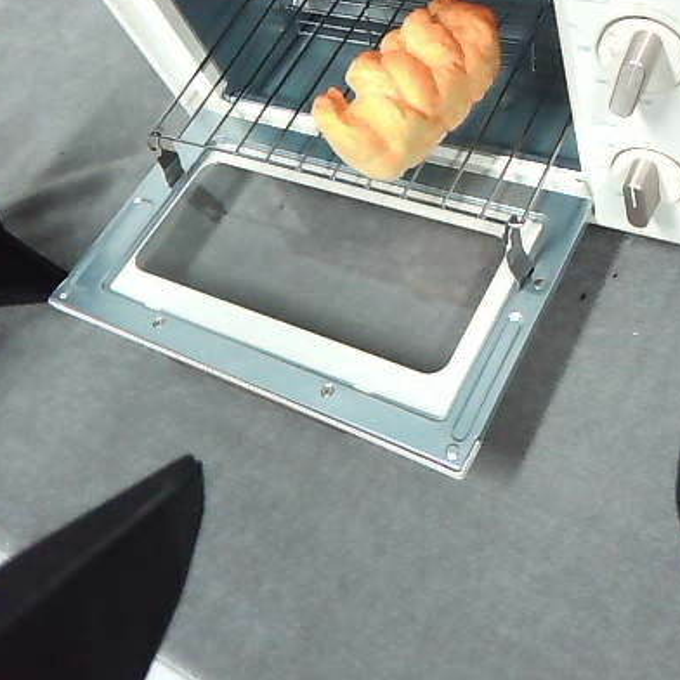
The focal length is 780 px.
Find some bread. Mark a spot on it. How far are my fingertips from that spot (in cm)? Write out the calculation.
Where the fingertips would meet: at (445, 478), depth ~ 12.3 cm
Bread: at (434, 66), depth ~ 38.6 cm
Forward = object depth - fingertip depth = 38.6 - 12.3 = 26.3 cm
Right of the fingertips ~ -0.3 cm
Down from the fingertips ~ -14.0 cm
Straight-line distance = sqrt(forward**2 + right**2 + down**2) = sqrt(26.3**2 + (-0.3)**2 + (-14.0)**2) = 29.8 cm
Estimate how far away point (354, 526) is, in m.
0.398
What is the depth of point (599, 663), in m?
0.338
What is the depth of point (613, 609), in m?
0.347
